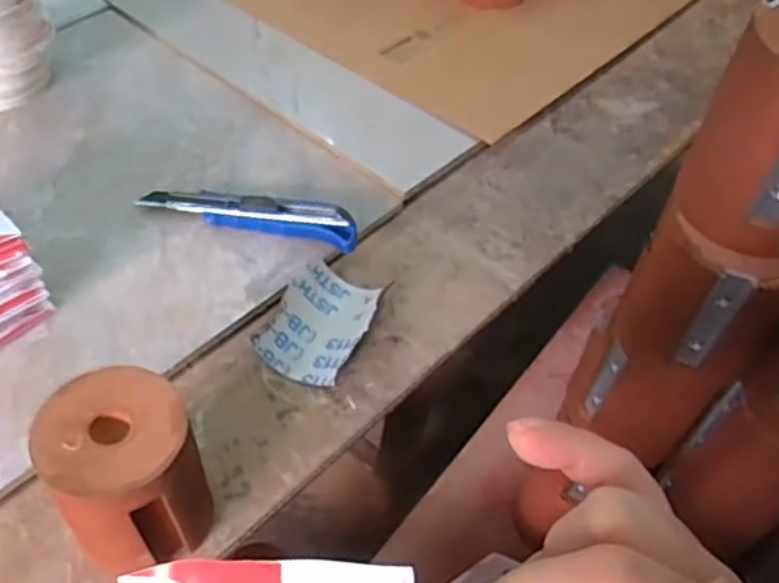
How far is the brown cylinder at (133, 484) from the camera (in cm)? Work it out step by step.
Opposite edges: (86, 372), (148, 568)
Actual size ≈ 11.2 cm
Size in the image = sqrt((148 - 86)^2 + (568 - 372)^2) = 206 px
Focal length ≈ 760 px
Distance from the camera = focal length * actual size / size in the image = 760 * 11.2 / 206 = 41.3 cm
